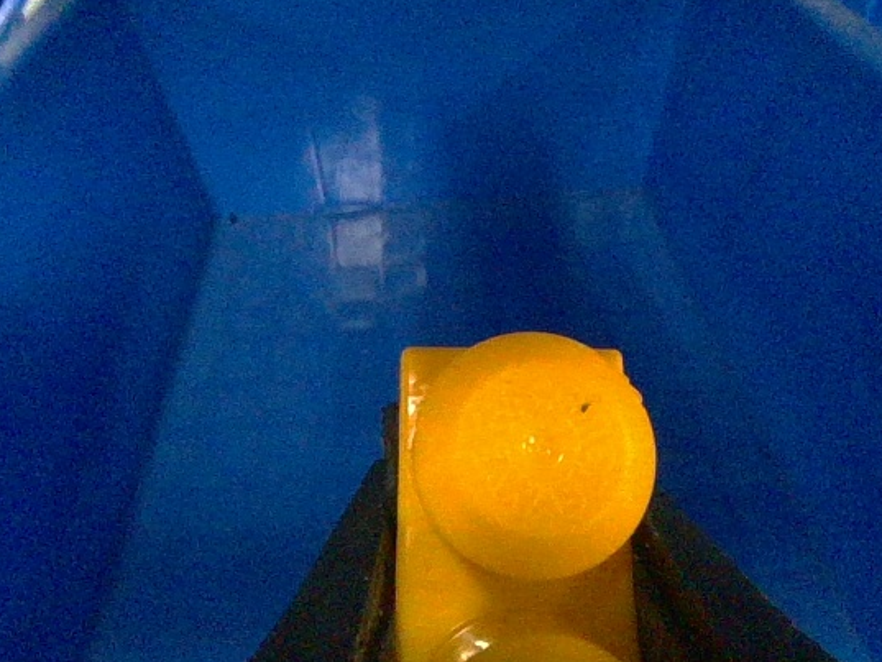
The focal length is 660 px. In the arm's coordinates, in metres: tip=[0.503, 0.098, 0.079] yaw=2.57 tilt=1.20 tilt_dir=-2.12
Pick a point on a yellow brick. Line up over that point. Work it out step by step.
Yellow brick: at (526, 473)
Where the gripper would land: (499, 487)
Gap right in the picture: about 0.003 m
Gap up in the picture: about -0.012 m (measured parallel to the ground, though from here the point appears above the landing spot)
Picture right, in the arm's axes = (cos(yaw), sin(yaw)) = (cos(2.57), sin(2.57)) = (-0.841, 0.541)
Picture up, in the arm's axes = (-sin(yaw), cos(yaw)) = (-0.541, -0.841)
Move = gap right * picture right + gap up * picture up = 0.003 * (-0.841, 0.541) + (-0.012) * (-0.541, -0.841) = (0.004, 0.012) m
Goal = tip + move = (0.503, 0.098) + (0.004, 0.012) = (0.507, 0.110) m
Distance to move = sqrt(0.004^2 + 0.012^2) = 0.013 m
Lined up before moving (within 0.02 m)? 0.013 < 0.02, so yes
